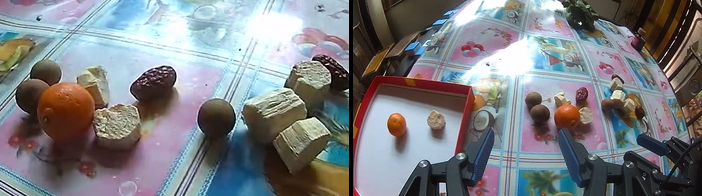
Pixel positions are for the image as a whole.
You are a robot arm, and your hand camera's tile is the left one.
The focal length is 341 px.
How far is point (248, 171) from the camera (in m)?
0.17
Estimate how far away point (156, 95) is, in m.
0.21
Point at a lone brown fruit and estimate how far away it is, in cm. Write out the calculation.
Pixel: (216, 117)
Opposite edges: (207, 100), (225, 136)
Apparent span = sqrt((225 - 207)^2 + (136 - 100)^2) = 40 px
True span: about 2.2 cm
Distance = focal length * true span / apparent span = 341 * 2.2 / 40 = 18.8 cm
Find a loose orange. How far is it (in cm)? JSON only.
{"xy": [66, 111], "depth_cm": 18.3}
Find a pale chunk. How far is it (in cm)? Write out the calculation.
Pixel: (118, 126)
Opposite edges: (115, 104), (118, 151)
Apparent span = sqrt((118 - 115)^2 + (151 - 104)^2) = 47 px
True span: about 2.8 cm
Distance = focal length * true span / apparent span = 341 * 2.8 / 47 = 20.3 cm
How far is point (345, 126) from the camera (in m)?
0.18
